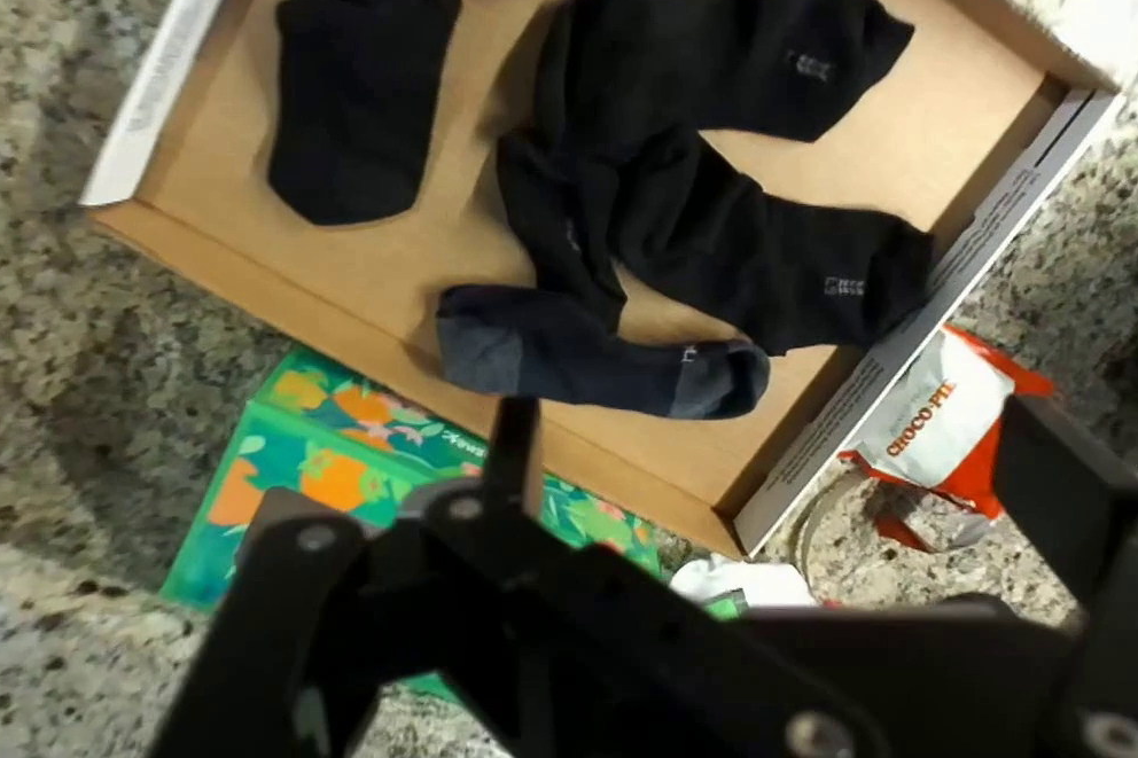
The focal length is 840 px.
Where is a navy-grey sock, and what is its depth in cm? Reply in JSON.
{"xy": [601, 350], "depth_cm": 46.9}
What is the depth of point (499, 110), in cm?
43.5
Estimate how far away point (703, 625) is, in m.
0.09
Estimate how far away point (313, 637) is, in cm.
9.1
